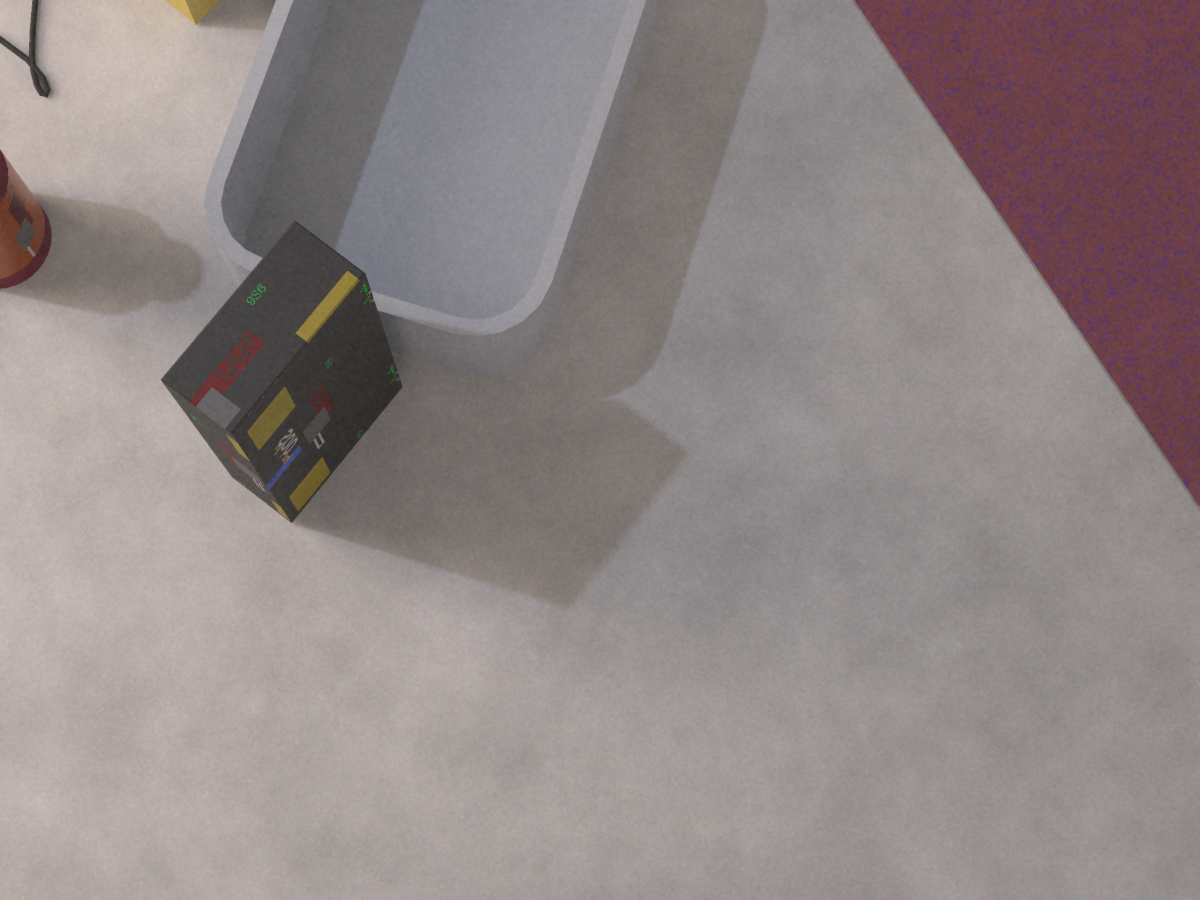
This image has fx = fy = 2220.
What's the range from the camera to the box at [288, 372]? (Unit: m)
Answer: Approximately 0.912 m.
please estimate depth for pixel [731, 426]
(Unit: m)
Answer: It's roughly 1.091 m from the lens.
Tell me how far into the scene pixel [336, 101] sits, measured from the camera. (Unit: m)
Answer: That's 1.126 m.
How much distance lies between the box at [288, 372] and pixel [567, 719], point to point? (Unit: m)
Answer: 0.245 m or so.
Give me the depth of pixel [567, 719]. (Unit: m)
Answer: 1.058 m from the camera.
Tell me how far it is between pixel [176, 414] and pixel [510, 16]. (Unit: m)
Answer: Close to 0.266 m.
Find the distance between pixel [176, 414] and the camera. (Unit: m)
Answer: 1.092 m, roughly.
Please determine how far apart pixel [1089, 407] and pixel [336, 101] are. (Unit: m)
Answer: Straight line: 0.408 m.
